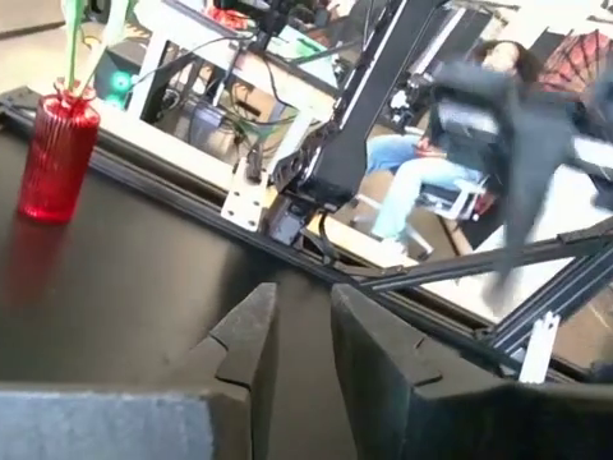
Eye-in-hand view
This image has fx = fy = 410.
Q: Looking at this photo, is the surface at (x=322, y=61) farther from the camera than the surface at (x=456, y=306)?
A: yep
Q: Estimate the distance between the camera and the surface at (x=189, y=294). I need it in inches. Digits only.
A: 16.0
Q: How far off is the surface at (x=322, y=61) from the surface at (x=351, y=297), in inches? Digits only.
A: 64.1
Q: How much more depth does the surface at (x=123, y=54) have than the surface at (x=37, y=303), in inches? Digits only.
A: 57.8
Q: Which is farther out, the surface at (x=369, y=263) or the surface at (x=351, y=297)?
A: surface at (x=369, y=263)
